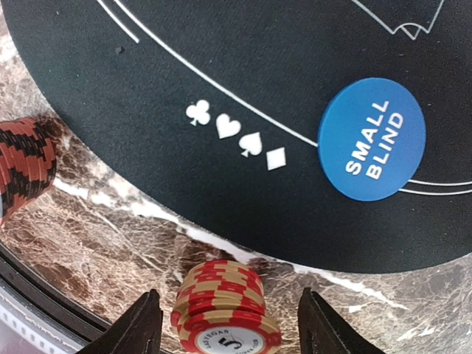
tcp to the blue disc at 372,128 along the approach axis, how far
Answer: 20 millimetres
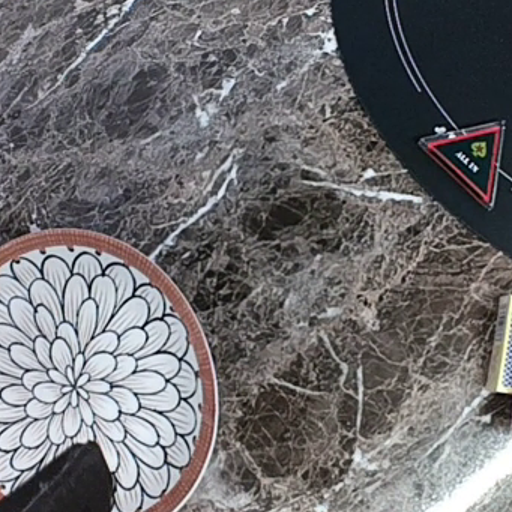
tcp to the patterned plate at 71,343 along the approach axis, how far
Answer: 184 millimetres
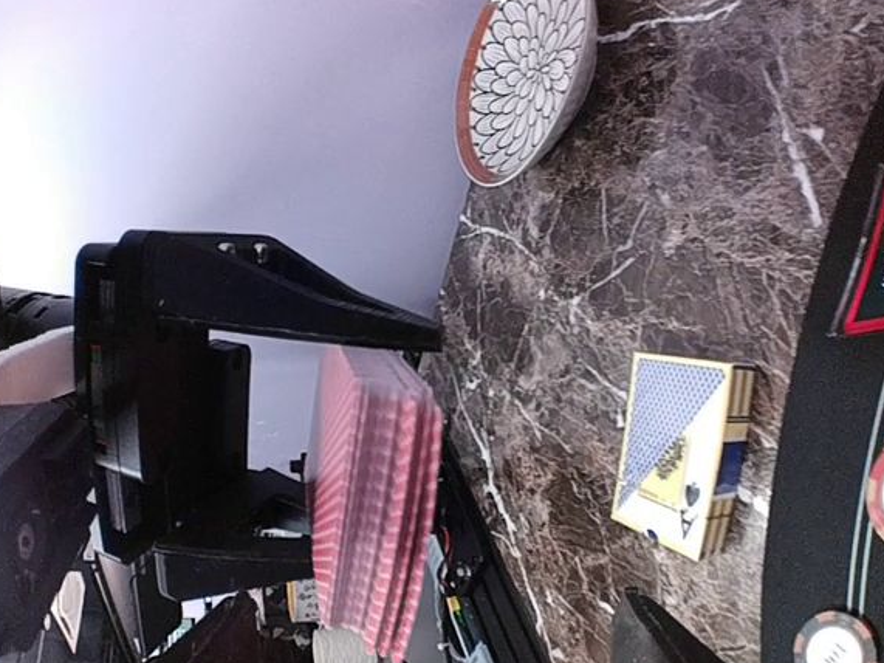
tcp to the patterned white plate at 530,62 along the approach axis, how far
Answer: 396 millimetres
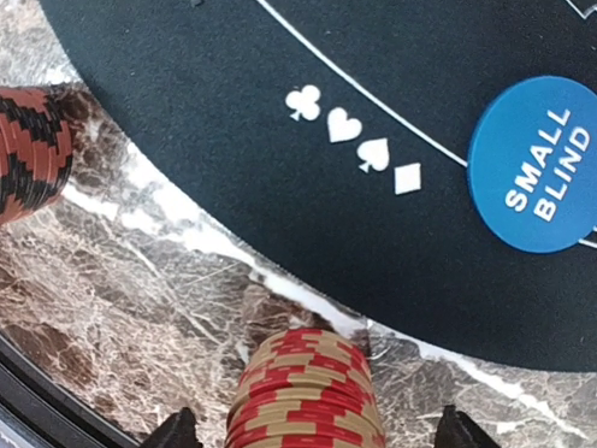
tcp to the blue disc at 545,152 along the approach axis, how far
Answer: 33 millimetres
